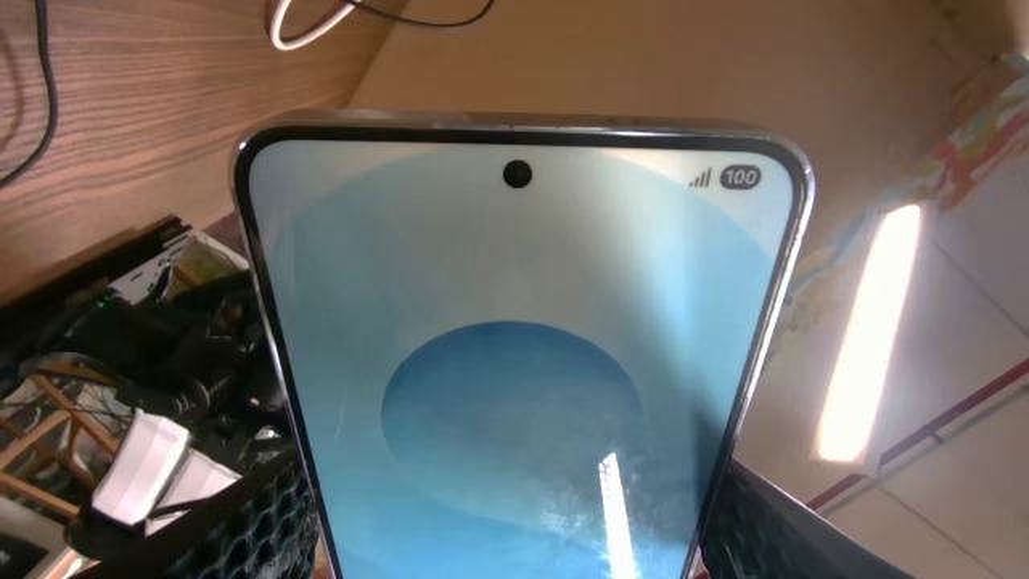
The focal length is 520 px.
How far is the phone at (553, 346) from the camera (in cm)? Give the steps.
Real size ≈ 7.3 cm
Opposite edges: (274, 346), (764, 346)
Size in the image = 764 − 274 = 490 px
Depth = focal length × real size ÷ size in the image = 520 × 7.3 ÷ 490 = 7.7 cm
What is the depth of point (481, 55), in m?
0.807
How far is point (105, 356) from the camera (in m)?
0.434
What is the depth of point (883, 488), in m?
2.238
